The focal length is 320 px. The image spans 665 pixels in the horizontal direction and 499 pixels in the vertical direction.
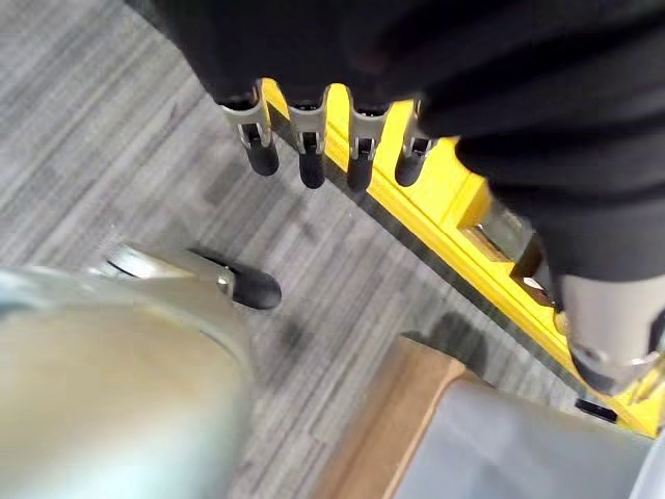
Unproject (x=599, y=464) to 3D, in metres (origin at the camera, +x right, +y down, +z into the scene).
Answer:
(0.267, 0.202, 0.328)

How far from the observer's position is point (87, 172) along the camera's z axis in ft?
1.74

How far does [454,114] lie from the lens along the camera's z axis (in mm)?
65

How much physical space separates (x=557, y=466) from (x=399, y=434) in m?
0.26

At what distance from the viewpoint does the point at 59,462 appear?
0.12m

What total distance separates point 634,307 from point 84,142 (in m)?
0.69

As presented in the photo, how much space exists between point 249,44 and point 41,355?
0.15m

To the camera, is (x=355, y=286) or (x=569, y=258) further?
(x=355, y=286)

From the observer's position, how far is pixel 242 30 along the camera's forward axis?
65 millimetres

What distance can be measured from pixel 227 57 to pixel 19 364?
0.14 metres

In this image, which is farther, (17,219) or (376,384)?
(376,384)

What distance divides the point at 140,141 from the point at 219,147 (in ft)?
0.42

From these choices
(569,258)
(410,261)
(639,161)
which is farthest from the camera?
(410,261)

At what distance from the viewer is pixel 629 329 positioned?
11.5 centimetres

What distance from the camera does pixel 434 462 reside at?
1.619 ft

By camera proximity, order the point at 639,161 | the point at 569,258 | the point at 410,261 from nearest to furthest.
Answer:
1. the point at 639,161
2. the point at 569,258
3. the point at 410,261

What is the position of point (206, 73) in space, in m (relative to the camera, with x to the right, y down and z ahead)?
(-0.033, -0.048, 0.080)

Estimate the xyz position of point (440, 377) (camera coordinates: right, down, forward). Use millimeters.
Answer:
(180, 196, 574)

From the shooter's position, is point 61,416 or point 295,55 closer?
point 295,55

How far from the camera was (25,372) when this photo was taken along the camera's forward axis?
0.13 m

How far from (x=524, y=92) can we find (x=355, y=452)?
0.70 metres

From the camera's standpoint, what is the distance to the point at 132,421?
0.469 feet

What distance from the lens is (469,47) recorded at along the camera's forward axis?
0.05 meters
